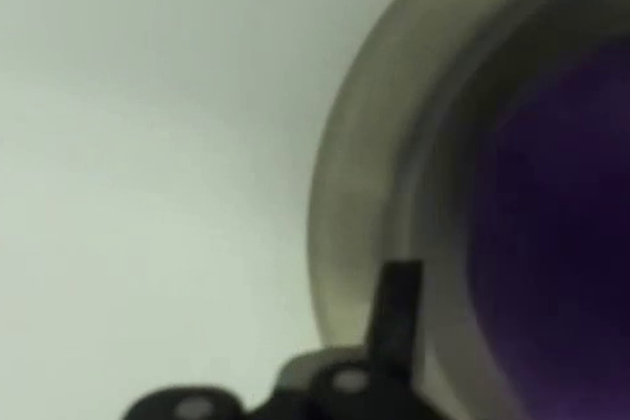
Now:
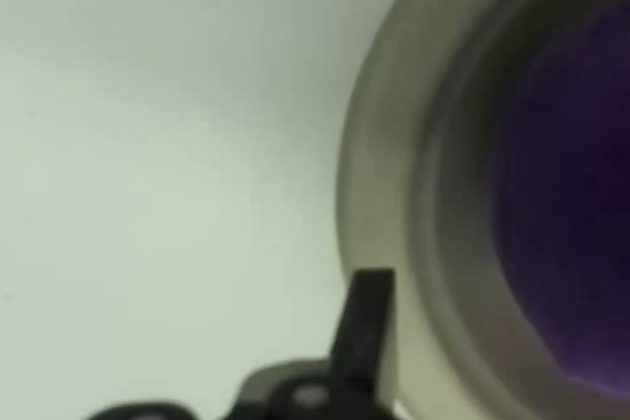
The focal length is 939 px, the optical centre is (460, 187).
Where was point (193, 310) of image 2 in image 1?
[166, 343]
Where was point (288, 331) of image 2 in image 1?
[263, 364]
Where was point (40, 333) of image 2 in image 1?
[8, 364]
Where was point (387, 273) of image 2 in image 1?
on the gripper
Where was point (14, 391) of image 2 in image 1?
out of view
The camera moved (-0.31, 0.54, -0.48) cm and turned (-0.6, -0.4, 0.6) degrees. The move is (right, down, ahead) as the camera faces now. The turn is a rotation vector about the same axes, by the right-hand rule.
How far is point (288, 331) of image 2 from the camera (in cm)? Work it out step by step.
In image 1: (263, 364)
Lens distortion: small
Corrected for the turn = (263, 364) rotated by (0.6, 0.4, -0.6) degrees = (272, 356)
Parallax in y = 356 - 331 = 25 px
Pixels from centre = 356 - 187 = 169 px
Depth = (focal length × move down - pixels from centre × move ahead) / parallax = (939 × 0.54 - 169 × (-0.48)) / 25 = (507.06 - (-81.12)) / 25 = 588.18 / 25 = 23.5 cm
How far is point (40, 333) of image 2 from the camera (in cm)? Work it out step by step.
In image 1: (8, 364)
Lens distortion: small
Corrected for the turn = (8, 364) rotated by (0.6, 0.4, -0.6) degrees = (19, 358)
Parallax in y = 358 - 333 = 25 px
Pixels from centre = 358 - 187 = 171 px
Depth = (focal length × move down - pixels from centre × move ahead) / parallax = (939 × 0.54 - 171 × (-0.48)) / 25 = (507.06 - (-82.08)) / 25 = 589.14 / 25 = 23.6 cm
